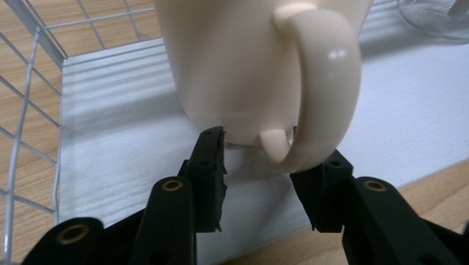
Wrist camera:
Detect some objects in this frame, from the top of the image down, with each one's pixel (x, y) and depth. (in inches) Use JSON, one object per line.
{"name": "white wire basket", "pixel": [37, 36], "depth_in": 5.6}
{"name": "white mat", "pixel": [125, 129], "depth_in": 5.2}

